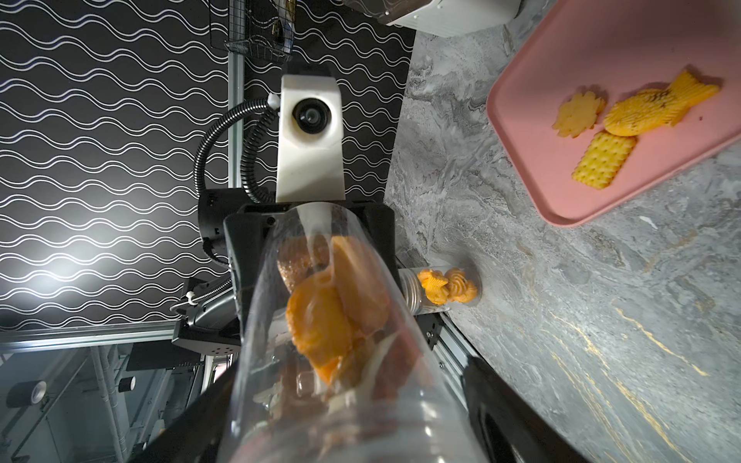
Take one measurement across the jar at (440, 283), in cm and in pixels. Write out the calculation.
Physical span ≈ 6.6 cm
Edges: (438, 266), (444, 311)
Span in the image = sqrt((444 - 438)^2 + (311 - 266)^2) = 45 px
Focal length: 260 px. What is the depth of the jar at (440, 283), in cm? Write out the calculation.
Depth = focal length * physical span / span in the image = 260 * 6.6 / 45 = 38.1 cm
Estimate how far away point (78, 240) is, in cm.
58.0
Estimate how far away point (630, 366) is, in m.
0.234
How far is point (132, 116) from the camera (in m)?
0.534
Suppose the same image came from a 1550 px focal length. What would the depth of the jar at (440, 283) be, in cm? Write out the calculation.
Depth = focal length * physical span / span in the image = 1550 * 6.6 / 45 = 227.3 cm
